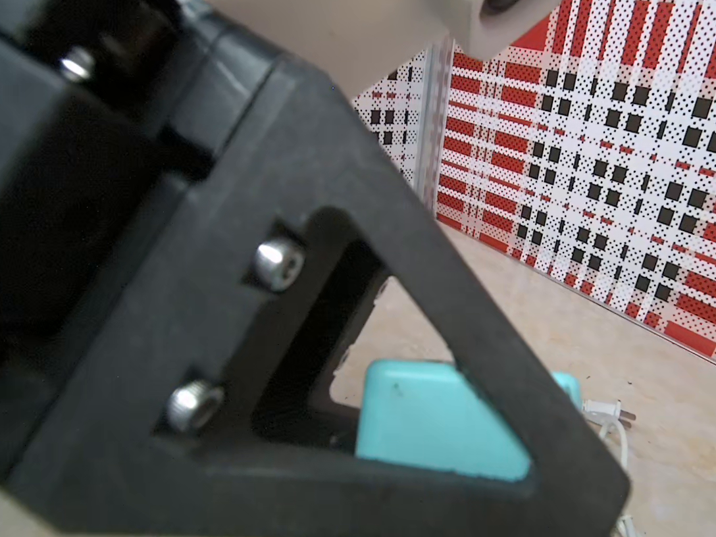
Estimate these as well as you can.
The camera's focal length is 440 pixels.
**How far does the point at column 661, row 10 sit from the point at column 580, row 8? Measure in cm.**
11

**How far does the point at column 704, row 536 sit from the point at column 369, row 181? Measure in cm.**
40

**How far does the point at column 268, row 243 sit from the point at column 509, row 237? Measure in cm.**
76

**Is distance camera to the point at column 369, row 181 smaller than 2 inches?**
no

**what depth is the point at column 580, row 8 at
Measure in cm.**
57

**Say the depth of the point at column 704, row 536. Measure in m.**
0.29

